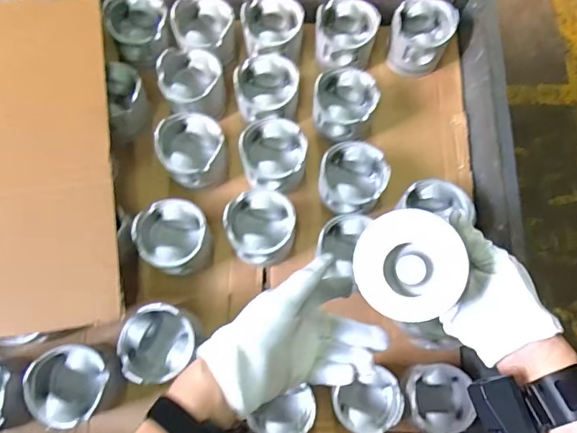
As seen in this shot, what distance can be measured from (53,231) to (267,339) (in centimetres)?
37.4

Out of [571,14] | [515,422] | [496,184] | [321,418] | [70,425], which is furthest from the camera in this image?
[571,14]

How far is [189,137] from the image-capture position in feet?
2.289

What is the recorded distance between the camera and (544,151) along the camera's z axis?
1.309m

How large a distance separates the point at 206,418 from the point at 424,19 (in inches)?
26.20

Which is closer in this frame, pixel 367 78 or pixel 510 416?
pixel 510 416

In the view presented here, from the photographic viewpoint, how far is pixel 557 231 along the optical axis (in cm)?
131.6

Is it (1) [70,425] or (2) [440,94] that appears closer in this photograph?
(1) [70,425]

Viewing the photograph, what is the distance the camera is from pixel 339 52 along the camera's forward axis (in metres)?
0.723

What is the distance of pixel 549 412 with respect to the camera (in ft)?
1.178

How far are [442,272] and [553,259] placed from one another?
104.5 centimetres

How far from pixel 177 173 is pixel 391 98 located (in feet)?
1.172

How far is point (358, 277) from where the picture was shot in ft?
1.314

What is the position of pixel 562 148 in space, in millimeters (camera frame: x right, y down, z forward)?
(761, -188, 1301)

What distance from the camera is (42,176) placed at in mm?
614

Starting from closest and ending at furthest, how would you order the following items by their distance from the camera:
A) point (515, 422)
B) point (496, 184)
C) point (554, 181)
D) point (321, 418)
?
point (515, 422) → point (496, 184) → point (321, 418) → point (554, 181)

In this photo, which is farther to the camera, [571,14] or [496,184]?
[571,14]

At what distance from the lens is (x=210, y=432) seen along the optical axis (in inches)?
13.38

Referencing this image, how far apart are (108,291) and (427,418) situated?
45.7cm

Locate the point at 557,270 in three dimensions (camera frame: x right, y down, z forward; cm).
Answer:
(71.1, 14.4, 124.1)

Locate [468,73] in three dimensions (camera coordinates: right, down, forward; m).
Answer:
(0.288, -0.231, 0.754)

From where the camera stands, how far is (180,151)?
0.696 m

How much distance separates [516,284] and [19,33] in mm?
694
